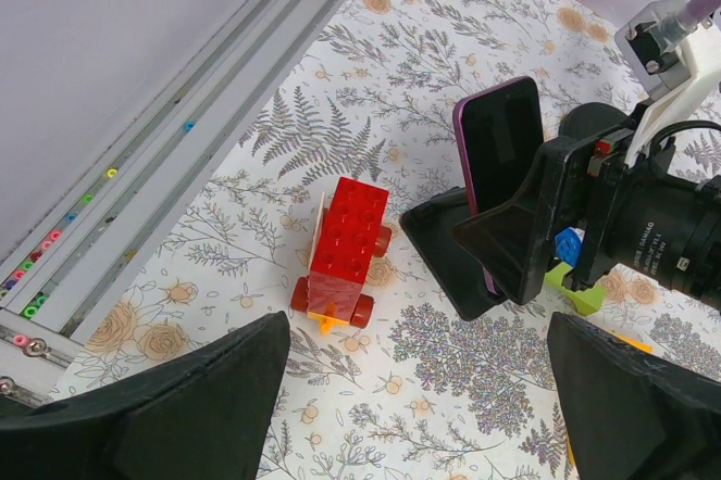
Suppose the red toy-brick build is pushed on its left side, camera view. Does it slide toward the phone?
yes
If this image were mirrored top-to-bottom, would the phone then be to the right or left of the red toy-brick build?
right
